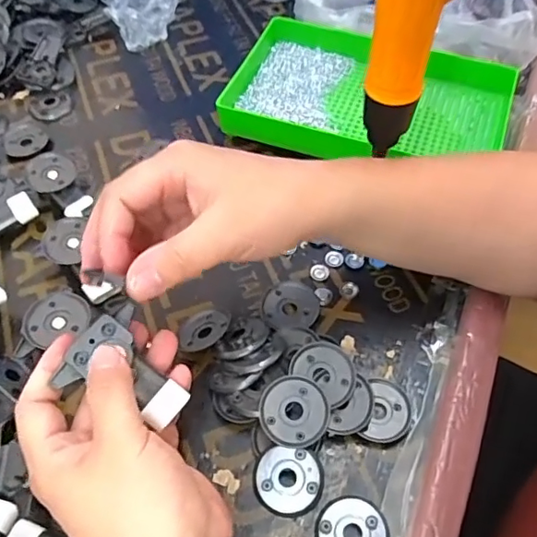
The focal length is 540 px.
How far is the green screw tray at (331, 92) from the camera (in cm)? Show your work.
Opposite edges: (232, 76), (507, 137)
Real size ≈ 26.5 cm
Apparent size = √((507 - 232)² + (137 - 76)²) = 282 px
Distance from the camera = focal length × real size / apparent size = 540 × 26.5 / 282 = 50.7 cm
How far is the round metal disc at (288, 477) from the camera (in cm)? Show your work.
Opposite edges: (288, 447), (288, 517)
Real size ≈ 4.3 cm
Apparent size = 517 - 447 = 70 px
Distance from the camera = focal length × real size / apparent size = 540 × 4.3 / 70 = 33.2 cm
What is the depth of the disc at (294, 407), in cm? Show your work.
Opposite edges: (294, 375), (294, 447)
Real size ≈ 4.5 cm
Apparent size = 447 - 375 = 72 px
Distance from the camera = focal length × real size / apparent size = 540 × 4.5 / 72 = 33.8 cm
